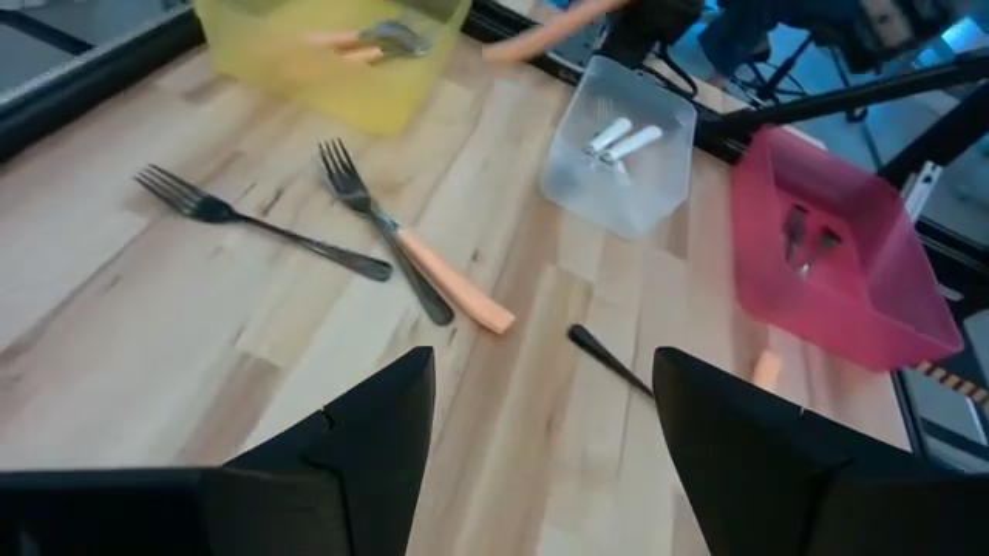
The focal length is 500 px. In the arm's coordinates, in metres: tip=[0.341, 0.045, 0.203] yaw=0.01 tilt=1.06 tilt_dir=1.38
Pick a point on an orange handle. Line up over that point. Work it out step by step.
Orange handle: pixel (479, 306)
Spot straight below the gripper: (390, 551)
Offset right in the picture ≈ 0.041 m
Offset up in the picture ≈ 0.160 m
Picture right, in the arm's axes = (cos(yaw), sin(yaw)) = (cos(0.01), sin(0.01)) = (1.000, 0.010)
Picture up, in the arm's axes = (-sin(yaw), cos(yaw)) = (-0.010, 1.000)
Move = offset right × picture right + offset up × picture up = 0.041 × (1.000, 0.010) + 0.160 × (-0.010, 1.000) = (0.039, 0.160) m
Goal = tip + move = (0.341, 0.045) + (0.039, 0.160) = (0.380, 0.205) m
Length of the move = √(0.039² + 0.160²) = 0.165 m
Lined up before moving (within 0.02 m)? 0.165 ≥ 0.02, so no
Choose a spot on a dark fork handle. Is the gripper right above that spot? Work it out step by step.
Dark fork handle: pixel (435, 303)
Spot straight below the gripper: (390, 551)
Offset right in the picture ≈ 0.010 m
Offset up in the picture ≈ 0.163 m
Picture right, in the arm's axes = (cos(yaw), sin(yaw)) = (cos(0.01), sin(0.01)) = (1.000, 0.010)
Picture up, in the arm's axes = (-sin(yaw), cos(yaw)) = (-0.010, 1.000)
Move = offset right × picture right + offset up × picture up = 0.010 × (1.000, 0.010) + 0.163 × (-0.010, 1.000) = (0.008, 0.163) m
Goal = tip + move = (0.341, 0.045) + (0.008, 0.163) = (0.349, 0.208) m
Length of the move = √(0.008² + 0.163²) = 0.163 m
Lined up (within 0.02 m)? 0.163 ≥ 0.02, so no
